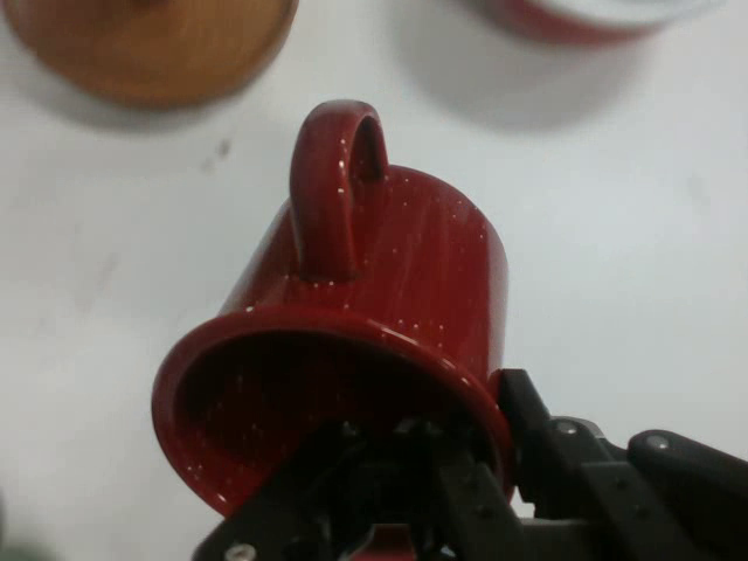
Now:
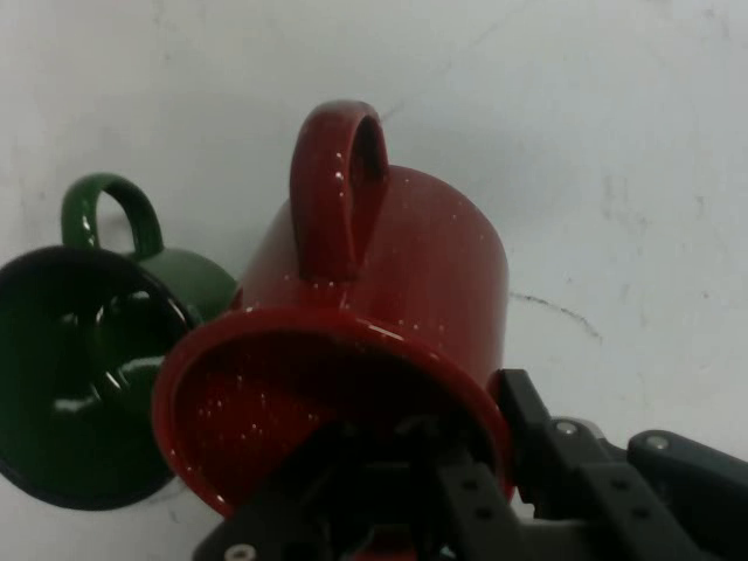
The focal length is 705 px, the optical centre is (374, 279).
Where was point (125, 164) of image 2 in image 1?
out of view
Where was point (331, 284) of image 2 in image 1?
moved
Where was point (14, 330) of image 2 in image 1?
out of view
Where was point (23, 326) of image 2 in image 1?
out of view
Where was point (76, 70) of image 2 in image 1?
out of view
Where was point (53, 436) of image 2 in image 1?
out of view
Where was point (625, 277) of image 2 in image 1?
out of view
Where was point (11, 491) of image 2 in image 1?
out of view
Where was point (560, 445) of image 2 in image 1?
on the gripper
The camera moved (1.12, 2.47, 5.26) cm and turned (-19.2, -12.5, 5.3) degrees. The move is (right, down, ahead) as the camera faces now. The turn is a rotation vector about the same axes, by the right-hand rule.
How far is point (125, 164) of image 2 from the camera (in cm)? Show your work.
Match in image 1: out of view, so can't triangulate
Estimated depth ~ 31.5 cm
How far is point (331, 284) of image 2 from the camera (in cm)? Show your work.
Match in image 1: it moved, so can't triangulate
Estimated depth ~ 14.0 cm
